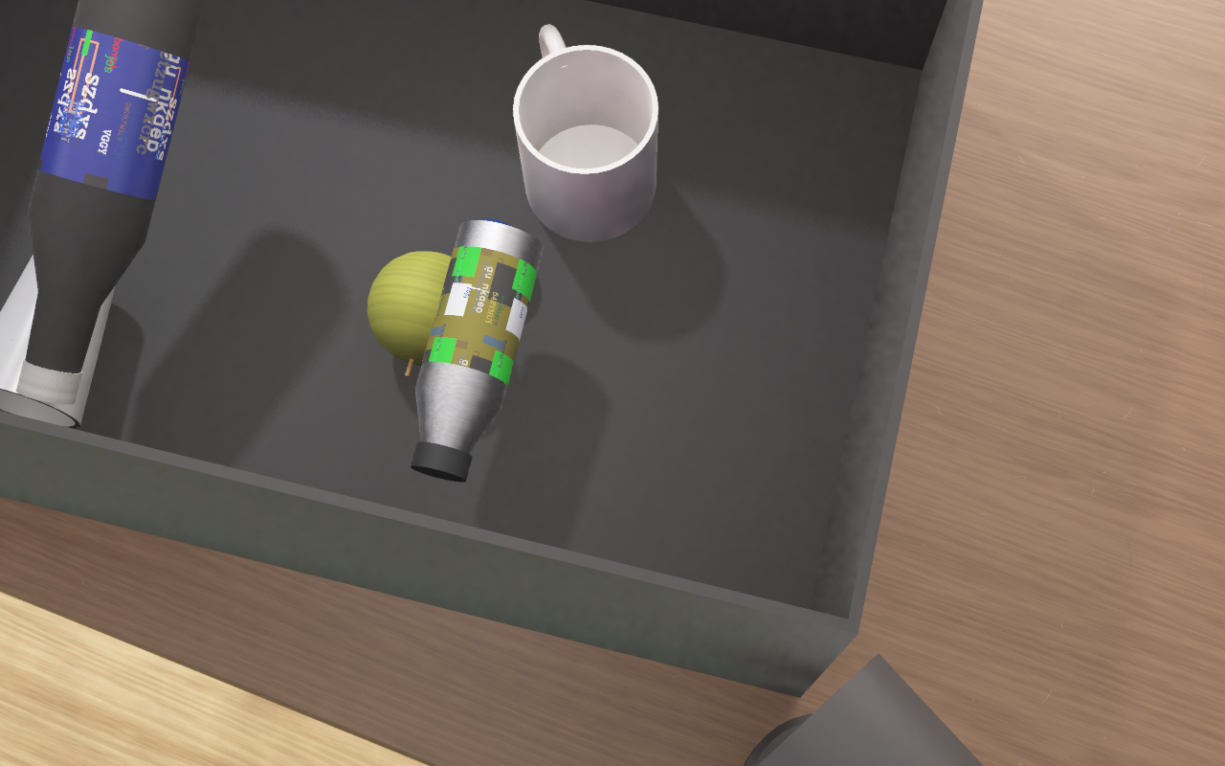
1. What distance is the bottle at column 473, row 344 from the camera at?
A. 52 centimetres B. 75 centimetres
B
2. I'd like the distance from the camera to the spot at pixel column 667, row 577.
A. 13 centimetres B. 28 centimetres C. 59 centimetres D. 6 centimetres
C
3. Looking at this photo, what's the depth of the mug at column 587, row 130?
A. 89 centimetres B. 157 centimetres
A
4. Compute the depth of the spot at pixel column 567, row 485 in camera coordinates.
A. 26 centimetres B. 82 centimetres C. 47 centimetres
B
